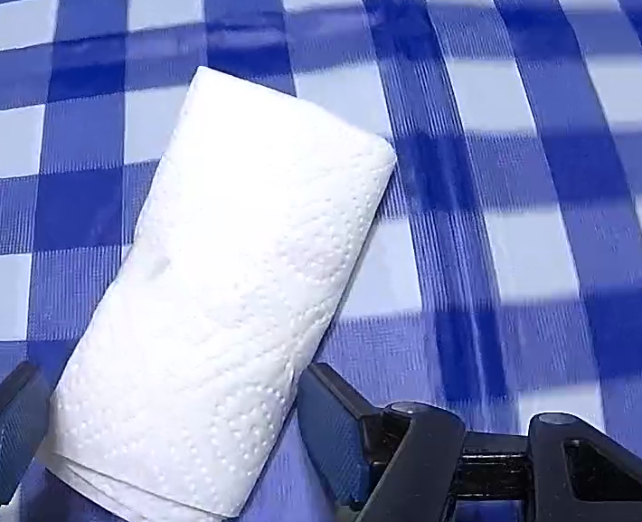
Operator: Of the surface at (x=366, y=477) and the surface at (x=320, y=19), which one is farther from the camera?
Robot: My answer is the surface at (x=320, y=19).
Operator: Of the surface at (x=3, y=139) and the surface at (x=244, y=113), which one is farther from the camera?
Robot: My answer is the surface at (x=3, y=139).
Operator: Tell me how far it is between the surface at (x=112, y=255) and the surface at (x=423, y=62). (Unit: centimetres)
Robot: Approximately 11.8 centimeters.
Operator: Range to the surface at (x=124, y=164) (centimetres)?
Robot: 20.0 centimeters or so.
